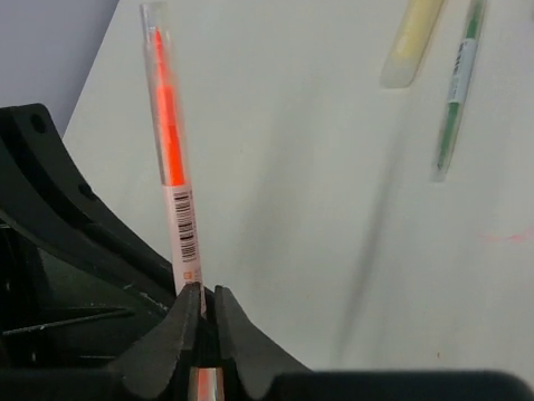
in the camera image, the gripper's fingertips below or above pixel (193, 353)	Above
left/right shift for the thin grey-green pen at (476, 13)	Right by 18.5 cm
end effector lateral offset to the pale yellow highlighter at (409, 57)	Right by 14.7 cm
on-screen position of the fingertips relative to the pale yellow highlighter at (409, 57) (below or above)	Below
